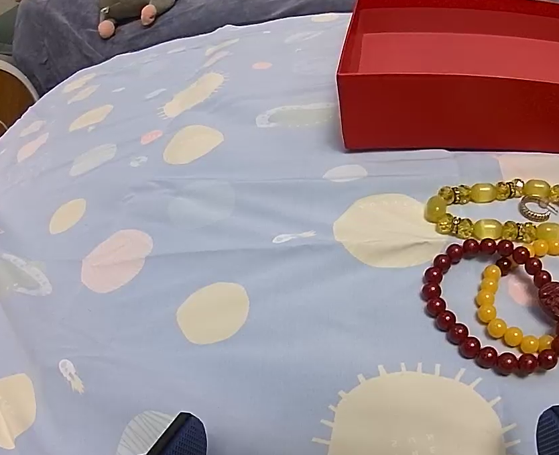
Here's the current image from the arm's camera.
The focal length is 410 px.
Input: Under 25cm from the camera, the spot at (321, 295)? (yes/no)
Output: yes
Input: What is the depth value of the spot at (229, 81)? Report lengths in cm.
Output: That's 36.6cm.
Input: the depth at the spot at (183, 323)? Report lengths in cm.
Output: The depth is 17.8cm.
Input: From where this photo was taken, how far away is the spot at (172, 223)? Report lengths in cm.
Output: It's roughly 23.1cm from the lens.
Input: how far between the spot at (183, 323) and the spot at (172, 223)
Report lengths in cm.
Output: It's about 7.2cm.
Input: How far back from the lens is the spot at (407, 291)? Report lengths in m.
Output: 0.162m.
